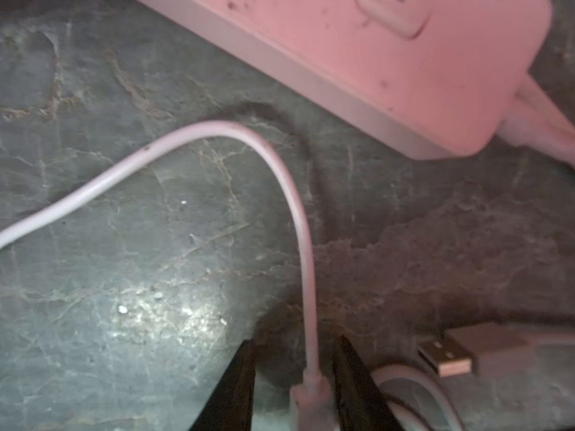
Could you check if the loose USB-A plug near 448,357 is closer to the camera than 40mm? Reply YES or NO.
NO
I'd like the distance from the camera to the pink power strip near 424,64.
Approx. 63mm
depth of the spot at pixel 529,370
Approx. 100mm
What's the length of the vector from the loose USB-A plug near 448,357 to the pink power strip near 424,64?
Approx. 85mm
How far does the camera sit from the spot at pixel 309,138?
Approx. 93mm
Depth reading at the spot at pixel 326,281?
Approx. 98mm
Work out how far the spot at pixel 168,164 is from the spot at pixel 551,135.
Approx. 125mm
